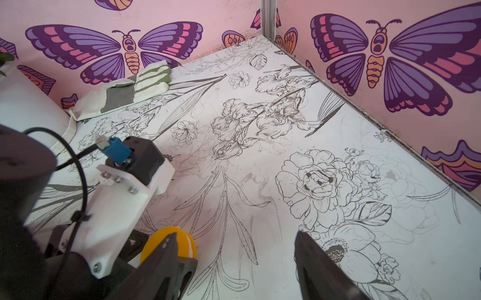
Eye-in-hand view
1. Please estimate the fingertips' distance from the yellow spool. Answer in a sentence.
The yellow spool lies roughly 12.5 cm from the fingertips.
